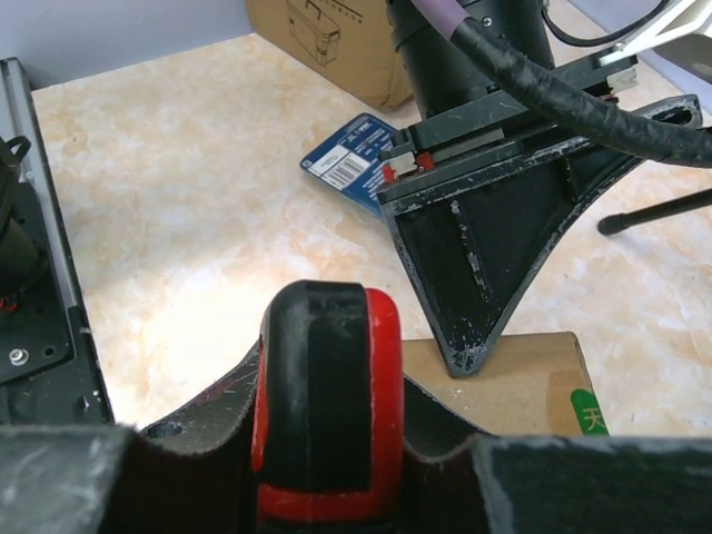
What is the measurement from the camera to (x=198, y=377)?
14.67 inches

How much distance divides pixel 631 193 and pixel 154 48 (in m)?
0.601

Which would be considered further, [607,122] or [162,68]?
[162,68]

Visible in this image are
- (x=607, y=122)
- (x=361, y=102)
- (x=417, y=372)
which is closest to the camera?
(x=607, y=122)

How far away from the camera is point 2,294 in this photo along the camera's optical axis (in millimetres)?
372

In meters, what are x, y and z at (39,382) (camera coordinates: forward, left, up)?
(0.357, 0.245, -0.089)

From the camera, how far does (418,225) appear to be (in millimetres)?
177

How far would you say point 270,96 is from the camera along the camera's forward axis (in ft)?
1.795

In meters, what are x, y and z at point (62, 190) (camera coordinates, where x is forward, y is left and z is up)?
(0.458, 0.289, 0.075)

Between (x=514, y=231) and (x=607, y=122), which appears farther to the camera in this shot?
(x=514, y=231)

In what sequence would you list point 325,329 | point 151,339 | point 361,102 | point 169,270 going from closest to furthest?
point 325,329 < point 151,339 < point 169,270 < point 361,102

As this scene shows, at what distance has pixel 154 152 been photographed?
1.614 feet

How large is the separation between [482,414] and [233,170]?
0.376m

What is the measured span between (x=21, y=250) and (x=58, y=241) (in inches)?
2.20

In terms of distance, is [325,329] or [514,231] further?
[514,231]

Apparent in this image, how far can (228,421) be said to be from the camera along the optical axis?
8.1cm

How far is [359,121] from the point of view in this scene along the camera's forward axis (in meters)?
0.500

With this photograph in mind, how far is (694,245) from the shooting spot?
1.561ft

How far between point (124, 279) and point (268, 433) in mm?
389

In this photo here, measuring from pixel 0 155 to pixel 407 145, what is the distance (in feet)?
0.973

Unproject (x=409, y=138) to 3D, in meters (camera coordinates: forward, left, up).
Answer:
(0.179, -0.020, 0.047)

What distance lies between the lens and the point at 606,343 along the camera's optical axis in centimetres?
41.4

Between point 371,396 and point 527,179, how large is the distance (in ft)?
0.388
